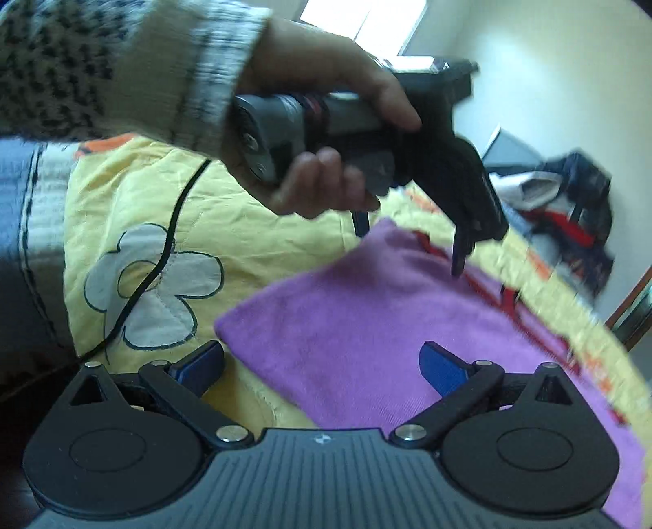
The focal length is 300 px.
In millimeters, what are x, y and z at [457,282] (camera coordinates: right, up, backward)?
(138, -10, -290)

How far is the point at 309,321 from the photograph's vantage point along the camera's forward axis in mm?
176

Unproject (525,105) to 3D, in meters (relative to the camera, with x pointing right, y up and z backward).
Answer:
(1.781, 1.472, -1.917)

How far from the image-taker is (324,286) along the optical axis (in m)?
0.199

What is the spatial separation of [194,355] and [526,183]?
79.72 inches

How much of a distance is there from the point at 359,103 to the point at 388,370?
0.501ft

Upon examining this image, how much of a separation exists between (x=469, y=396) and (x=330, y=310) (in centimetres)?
12.6

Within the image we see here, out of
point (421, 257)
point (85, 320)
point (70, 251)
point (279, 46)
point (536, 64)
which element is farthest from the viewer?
point (536, 64)

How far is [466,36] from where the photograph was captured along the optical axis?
215.2cm

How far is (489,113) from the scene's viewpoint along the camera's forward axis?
2.221m

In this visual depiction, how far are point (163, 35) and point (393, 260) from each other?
231mm

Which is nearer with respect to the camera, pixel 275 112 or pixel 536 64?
pixel 275 112

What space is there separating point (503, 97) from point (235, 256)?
2.991m

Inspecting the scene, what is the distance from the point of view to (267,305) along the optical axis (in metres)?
0.170

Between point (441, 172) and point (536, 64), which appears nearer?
point (441, 172)

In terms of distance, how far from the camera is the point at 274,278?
0.673ft

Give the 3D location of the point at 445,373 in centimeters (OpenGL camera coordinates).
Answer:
(4.6, -3.7, -10.2)

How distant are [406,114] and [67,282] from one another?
248 mm

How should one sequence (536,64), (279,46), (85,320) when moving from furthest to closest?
(536,64) → (85,320) → (279,46)

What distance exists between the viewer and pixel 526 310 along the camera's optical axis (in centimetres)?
33.1

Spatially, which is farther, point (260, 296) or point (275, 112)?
point (260, 296)

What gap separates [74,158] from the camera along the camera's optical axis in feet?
0.731

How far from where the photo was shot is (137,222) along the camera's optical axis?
7.60 inches
